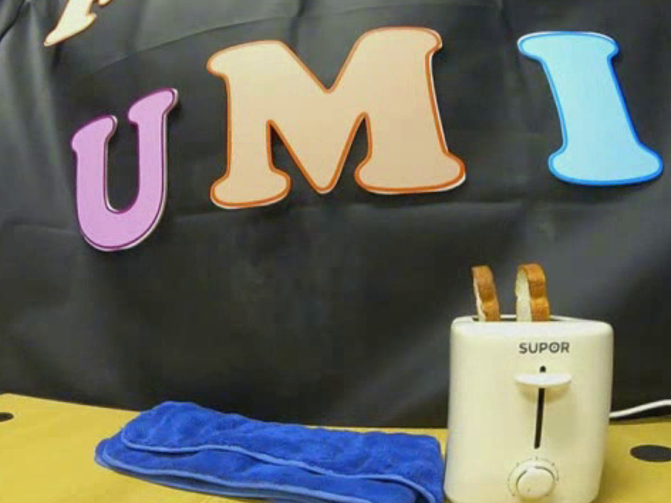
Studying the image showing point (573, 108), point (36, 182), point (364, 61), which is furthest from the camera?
point (36, 182)

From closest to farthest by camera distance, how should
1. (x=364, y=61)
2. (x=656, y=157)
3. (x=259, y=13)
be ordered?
(x=656, y=157)
(x=364, y=61)
(x=259, y=13)

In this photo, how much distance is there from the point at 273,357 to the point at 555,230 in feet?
1.61

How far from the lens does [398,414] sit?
2.183 feet

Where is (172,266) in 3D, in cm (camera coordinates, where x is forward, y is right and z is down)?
(75.8, -28.1, 2.3)

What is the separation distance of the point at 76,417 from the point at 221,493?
0.40 m

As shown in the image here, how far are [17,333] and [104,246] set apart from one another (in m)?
0.31

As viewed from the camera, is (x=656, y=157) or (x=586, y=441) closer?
(x=586, y=441)

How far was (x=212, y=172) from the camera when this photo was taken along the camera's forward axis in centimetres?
74.8

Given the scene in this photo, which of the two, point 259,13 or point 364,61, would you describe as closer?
point 364,61

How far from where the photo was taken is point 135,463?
38.2 cm

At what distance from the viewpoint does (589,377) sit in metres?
0.30

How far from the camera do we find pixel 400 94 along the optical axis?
0.69 m

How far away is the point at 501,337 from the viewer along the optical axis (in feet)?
1.06

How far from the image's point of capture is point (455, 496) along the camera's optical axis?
316mm

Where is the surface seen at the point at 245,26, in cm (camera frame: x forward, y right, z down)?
(76.3, -16.2, -49.2)

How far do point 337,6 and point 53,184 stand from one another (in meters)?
0.71

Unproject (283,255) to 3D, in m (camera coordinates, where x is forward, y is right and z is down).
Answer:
(0.711, -0.081, 0.005)

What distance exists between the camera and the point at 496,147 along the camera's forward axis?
2.167 ft

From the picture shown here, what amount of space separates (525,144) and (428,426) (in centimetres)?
52.0

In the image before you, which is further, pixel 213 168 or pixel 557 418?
pixel 213 168

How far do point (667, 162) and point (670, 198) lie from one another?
2.57 inches

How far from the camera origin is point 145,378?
2.486 ft
